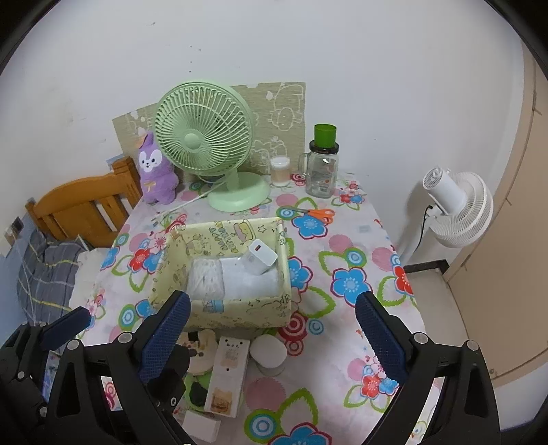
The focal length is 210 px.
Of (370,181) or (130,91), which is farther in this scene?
(370,181)

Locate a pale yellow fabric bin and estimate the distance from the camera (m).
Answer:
(240,310), 0.249 m

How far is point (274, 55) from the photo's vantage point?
389 millimetres

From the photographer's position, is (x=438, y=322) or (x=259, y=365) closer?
(x=259, y=365)

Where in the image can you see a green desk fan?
(206, 144)

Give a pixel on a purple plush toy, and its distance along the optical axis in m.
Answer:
(156, 171), 0.509 m

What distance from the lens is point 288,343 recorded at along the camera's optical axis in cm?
29.4

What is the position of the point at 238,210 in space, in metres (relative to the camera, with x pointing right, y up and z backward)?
(-0.084, 0.061, -0.517)

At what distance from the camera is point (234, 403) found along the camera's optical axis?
8.13 inches

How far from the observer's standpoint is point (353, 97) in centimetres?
46.8

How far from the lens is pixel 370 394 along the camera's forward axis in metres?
0.22

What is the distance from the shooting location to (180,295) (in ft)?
0.33

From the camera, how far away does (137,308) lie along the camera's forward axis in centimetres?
33.7

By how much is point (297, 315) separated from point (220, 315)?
131 millimetres

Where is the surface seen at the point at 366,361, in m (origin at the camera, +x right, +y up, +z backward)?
(0.144, -0.196, -0.257)

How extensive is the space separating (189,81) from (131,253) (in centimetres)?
41.2

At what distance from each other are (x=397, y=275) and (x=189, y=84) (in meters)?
0.53

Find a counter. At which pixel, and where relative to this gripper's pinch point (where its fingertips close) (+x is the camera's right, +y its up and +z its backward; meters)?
(343, 240), offset (0.149, 0.024, -0.305)

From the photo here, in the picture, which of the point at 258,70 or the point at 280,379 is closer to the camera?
the point at 280,379

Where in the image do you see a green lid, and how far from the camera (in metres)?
(325, 136), 0.427 metres

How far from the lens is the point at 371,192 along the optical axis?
2.302ft

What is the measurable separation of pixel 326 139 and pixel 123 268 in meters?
0.56
